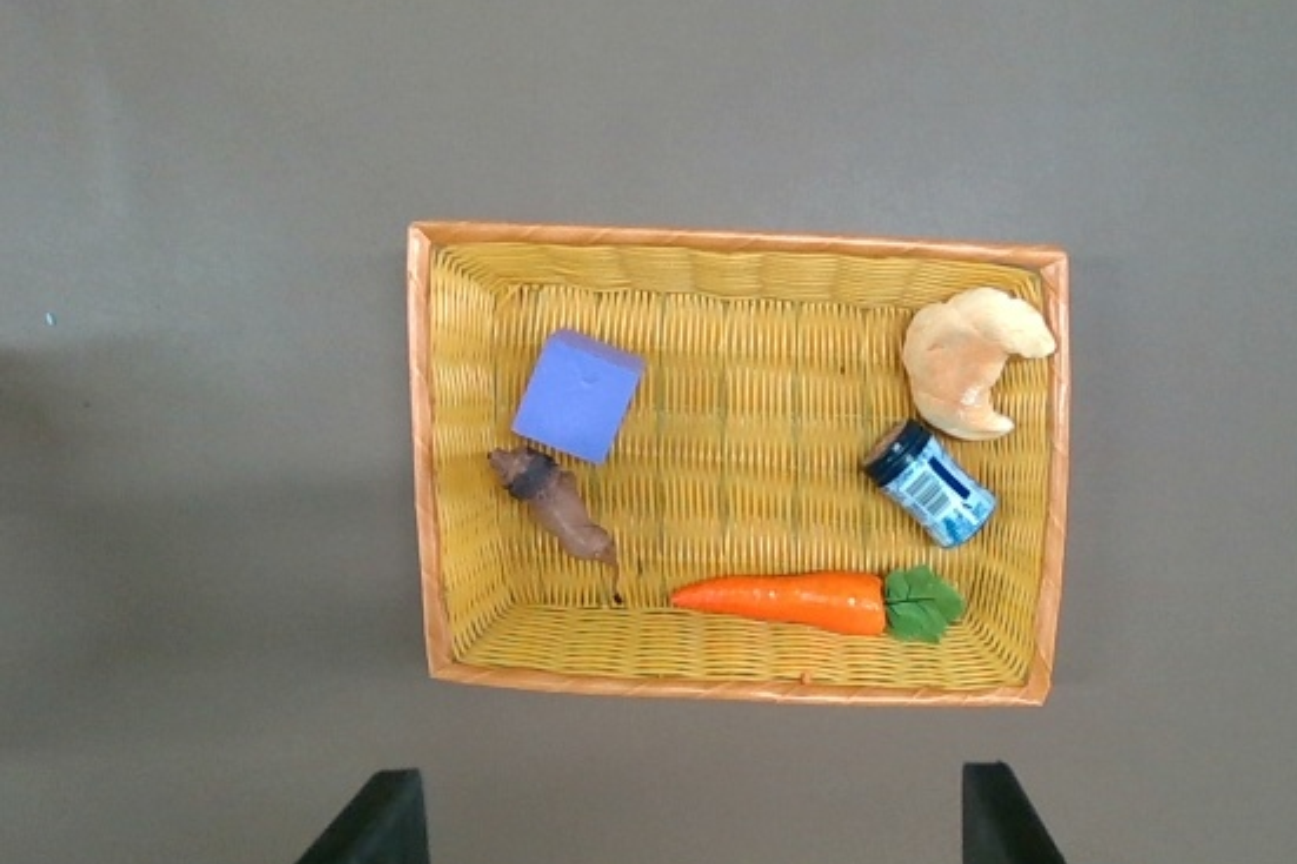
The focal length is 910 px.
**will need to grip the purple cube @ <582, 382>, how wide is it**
Around 5.8 cm, I'd say.

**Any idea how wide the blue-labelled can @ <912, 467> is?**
Around 4.3 cm, I'd say.

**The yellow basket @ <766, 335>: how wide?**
39.3 cm or so.

